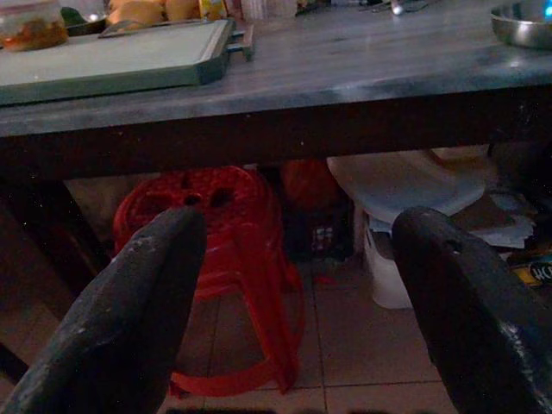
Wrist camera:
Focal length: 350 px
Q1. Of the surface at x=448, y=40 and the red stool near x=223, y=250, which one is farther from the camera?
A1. the red stool near x=223, y=250

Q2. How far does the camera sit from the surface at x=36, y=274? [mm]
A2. 537 mm

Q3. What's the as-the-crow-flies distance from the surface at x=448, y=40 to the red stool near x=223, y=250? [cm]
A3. 41.8 cm

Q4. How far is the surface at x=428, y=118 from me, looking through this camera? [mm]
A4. 366 mm

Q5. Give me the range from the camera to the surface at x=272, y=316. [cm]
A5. 66.2 cm

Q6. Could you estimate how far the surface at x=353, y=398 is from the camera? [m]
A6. 0.786 m

